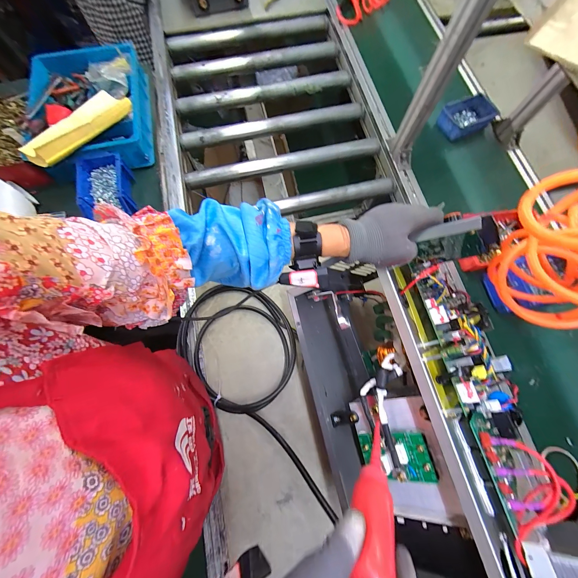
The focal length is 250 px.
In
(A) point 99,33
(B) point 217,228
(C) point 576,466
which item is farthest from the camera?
(A) point 99,33

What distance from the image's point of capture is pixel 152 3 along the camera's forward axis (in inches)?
35.07

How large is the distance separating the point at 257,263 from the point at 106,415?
0.194m

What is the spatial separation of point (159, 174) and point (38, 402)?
2.165 feet

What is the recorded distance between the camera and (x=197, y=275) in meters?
0.307

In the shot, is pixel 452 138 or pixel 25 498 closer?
pixel 25 498

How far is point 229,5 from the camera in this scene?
0.869m

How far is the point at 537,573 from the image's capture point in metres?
0.254

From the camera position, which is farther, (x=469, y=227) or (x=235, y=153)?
(x=235, y=153)

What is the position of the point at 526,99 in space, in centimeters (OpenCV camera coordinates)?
(64.4, -51.2, 68.0)

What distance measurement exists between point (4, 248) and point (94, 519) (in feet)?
0.627

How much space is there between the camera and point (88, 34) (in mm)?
1278

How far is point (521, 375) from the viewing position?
0.578 metres

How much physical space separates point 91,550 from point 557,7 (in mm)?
695

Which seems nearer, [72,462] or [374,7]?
[72,462]

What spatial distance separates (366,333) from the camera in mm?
609

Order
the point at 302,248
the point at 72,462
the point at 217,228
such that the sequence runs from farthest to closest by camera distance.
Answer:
the point at 302,248
the point at 217,228
the point at 72,462

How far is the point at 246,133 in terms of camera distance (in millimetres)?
787

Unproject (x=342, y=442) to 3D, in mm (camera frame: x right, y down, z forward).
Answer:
(94, 267, 438)

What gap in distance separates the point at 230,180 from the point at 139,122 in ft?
0.834

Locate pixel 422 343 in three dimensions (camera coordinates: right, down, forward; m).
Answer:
(0.178, 0.073, 0.334)

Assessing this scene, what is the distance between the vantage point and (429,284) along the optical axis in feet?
1.195

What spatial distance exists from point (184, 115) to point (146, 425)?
37.41 inches
